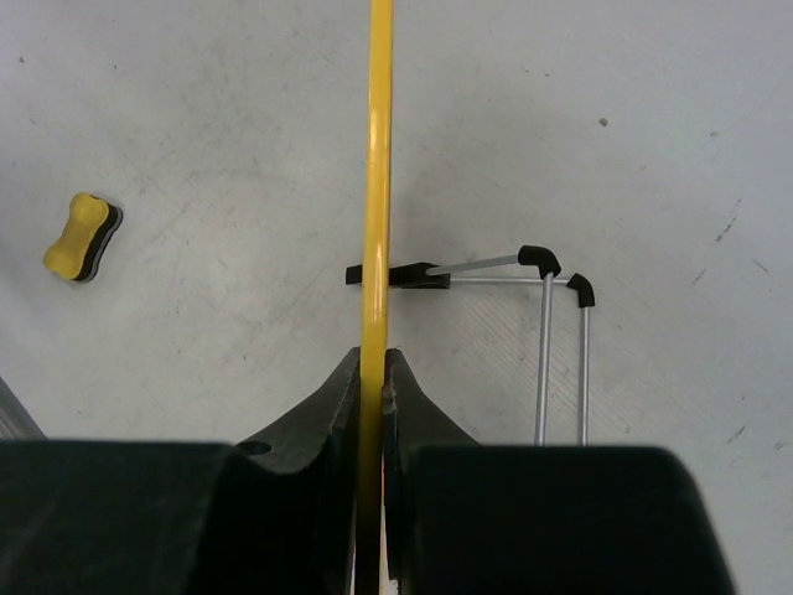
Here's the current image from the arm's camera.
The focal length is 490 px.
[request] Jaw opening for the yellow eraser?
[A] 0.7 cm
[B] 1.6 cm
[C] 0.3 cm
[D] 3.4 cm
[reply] [D]
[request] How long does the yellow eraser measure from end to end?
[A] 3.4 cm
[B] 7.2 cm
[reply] [B]
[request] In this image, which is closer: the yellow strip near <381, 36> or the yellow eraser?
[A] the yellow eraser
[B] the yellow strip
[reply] [B]
